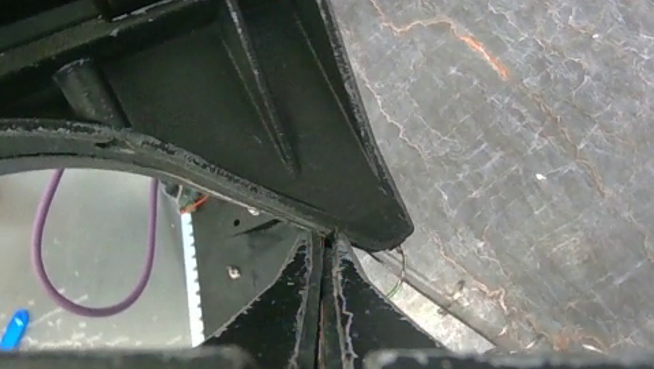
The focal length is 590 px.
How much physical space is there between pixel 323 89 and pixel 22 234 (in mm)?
571

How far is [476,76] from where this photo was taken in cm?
43.2

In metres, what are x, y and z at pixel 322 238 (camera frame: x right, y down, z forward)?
(-0.001, 0.013, 0.140)

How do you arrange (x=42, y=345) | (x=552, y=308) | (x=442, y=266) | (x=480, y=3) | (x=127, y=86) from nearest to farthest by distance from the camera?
(x=127, y=86) → (x=552, y=308) → (x=442, y=266) → (x=480, y=3) → (x=42, y=345)

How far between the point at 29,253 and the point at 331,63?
55.5 cm

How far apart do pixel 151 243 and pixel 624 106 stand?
0.379 meters

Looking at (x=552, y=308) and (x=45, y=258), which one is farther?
(x=45, y=258)

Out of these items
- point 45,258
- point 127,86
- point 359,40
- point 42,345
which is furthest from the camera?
point 45,258

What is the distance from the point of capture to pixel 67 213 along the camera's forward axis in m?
0.600

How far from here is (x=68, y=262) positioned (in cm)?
57.3

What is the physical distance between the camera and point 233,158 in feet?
0.486

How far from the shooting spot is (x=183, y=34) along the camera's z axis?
14.3 centimetres

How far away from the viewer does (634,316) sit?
0.334m

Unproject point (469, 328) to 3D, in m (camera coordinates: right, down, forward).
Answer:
(0.091, 0.092, 0.374)

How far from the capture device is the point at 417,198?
42.2cm

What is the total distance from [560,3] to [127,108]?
37.0 cm

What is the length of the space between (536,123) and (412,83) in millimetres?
102

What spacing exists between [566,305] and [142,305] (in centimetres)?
34.3

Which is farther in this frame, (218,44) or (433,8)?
(433,8)

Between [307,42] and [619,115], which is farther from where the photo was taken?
[619,115]

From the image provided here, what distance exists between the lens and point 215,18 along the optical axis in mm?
145

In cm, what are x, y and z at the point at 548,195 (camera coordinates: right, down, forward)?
(14.3, 0.7, 37.9)

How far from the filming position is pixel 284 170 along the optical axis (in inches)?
6.00
